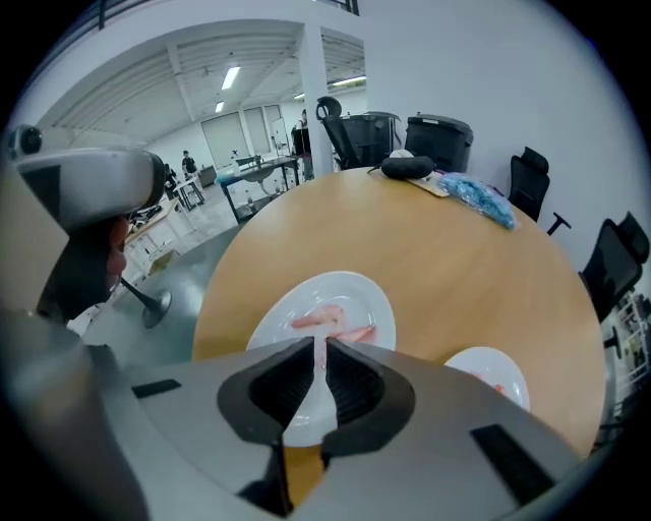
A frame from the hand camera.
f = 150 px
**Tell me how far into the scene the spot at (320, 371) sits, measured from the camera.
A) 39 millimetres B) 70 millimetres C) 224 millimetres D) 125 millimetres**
D

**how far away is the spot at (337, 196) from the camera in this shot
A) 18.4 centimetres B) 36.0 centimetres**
B

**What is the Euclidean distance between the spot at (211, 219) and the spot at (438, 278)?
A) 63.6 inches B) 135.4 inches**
B

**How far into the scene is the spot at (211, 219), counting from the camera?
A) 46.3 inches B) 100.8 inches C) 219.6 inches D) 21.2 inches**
B

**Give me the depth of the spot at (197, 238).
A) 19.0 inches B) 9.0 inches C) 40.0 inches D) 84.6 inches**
D

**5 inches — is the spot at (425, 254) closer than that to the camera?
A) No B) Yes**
A

